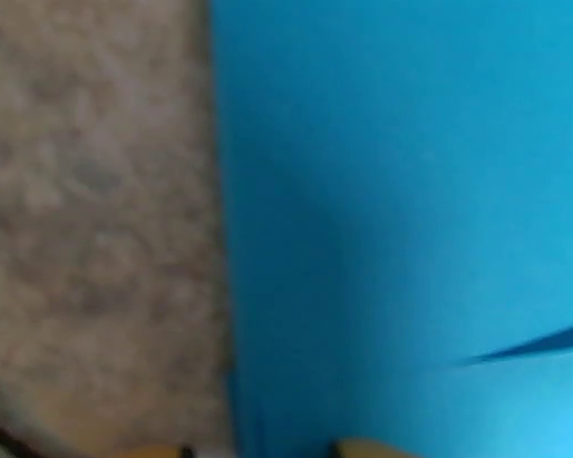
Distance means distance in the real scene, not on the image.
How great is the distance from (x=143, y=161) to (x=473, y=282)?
0.141 ft

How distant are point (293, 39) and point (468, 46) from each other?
20mm

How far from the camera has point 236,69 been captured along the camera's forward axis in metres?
0.076

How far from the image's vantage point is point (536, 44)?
0.266ft

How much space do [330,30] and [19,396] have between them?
0.057 metres

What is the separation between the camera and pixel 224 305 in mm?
89

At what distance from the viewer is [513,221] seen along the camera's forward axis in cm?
8.9

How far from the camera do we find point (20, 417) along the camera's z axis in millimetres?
88

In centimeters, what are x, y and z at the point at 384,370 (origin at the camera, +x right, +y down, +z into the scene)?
(1.2, 1.8, 9.4)

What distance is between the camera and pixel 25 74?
2.84 inches

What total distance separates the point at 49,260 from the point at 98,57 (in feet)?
0.077

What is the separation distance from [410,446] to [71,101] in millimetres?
64

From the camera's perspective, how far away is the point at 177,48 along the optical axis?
0.075 metres

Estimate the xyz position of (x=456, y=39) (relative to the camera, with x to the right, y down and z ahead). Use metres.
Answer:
(0.019, -0.020, 0.079)

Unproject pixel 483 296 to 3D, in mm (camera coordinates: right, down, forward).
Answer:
(25, 9, 92)

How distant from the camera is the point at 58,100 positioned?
0.243 feet

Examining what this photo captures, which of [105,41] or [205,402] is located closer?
[105,41]

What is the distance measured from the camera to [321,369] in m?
0.092

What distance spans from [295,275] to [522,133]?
3.1 cm
